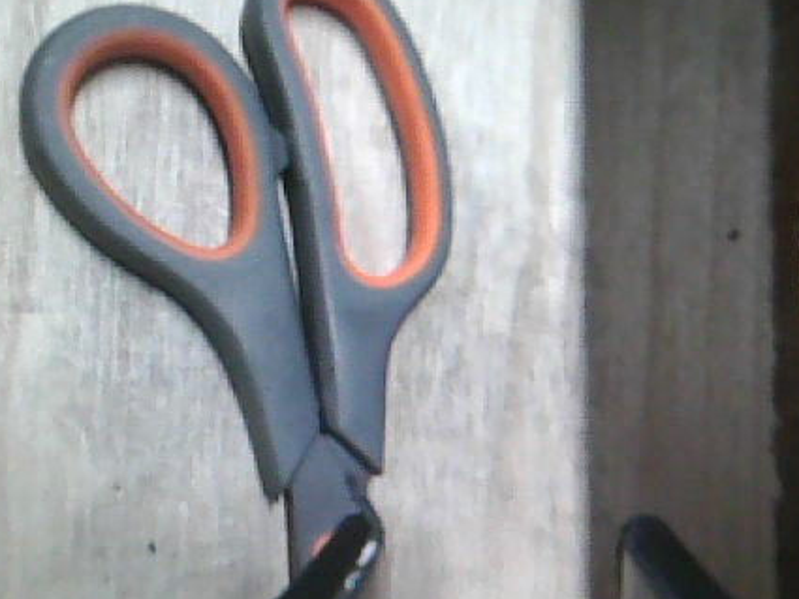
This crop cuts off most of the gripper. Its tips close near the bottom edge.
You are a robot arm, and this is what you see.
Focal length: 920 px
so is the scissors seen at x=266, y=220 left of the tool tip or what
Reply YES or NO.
YES
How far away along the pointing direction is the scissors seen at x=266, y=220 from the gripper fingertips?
~78 millimeters
